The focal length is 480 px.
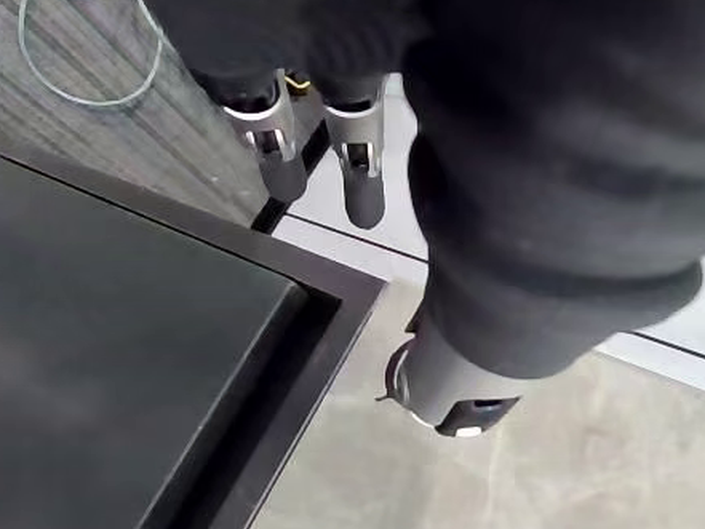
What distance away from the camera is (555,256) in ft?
0.228

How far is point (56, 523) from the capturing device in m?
0.208

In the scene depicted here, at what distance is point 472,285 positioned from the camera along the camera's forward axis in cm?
8.0

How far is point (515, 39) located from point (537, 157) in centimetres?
1.5

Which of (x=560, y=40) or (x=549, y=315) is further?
(x=549, y=315)

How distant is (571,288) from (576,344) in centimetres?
1.3

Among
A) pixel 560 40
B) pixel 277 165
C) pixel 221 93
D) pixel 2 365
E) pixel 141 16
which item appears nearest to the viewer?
pixel 560 40

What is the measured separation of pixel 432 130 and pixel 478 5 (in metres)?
0.019

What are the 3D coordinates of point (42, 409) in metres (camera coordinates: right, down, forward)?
(-0.137, 0.066, 0.237)

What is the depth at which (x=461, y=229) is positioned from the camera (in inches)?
3.02

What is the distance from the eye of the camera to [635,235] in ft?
0.203

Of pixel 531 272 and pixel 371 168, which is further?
pixel 371 168

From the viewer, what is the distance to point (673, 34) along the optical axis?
1.85 inches

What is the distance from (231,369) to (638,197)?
177 mm

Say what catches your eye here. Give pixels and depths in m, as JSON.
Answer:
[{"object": "dark ribbed cover", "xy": [573, 165], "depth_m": 0.059}]

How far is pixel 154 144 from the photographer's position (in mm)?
798

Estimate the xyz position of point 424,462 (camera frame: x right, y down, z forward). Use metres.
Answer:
(0.023, 0.064, 0.151)

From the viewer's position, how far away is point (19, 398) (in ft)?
0.809
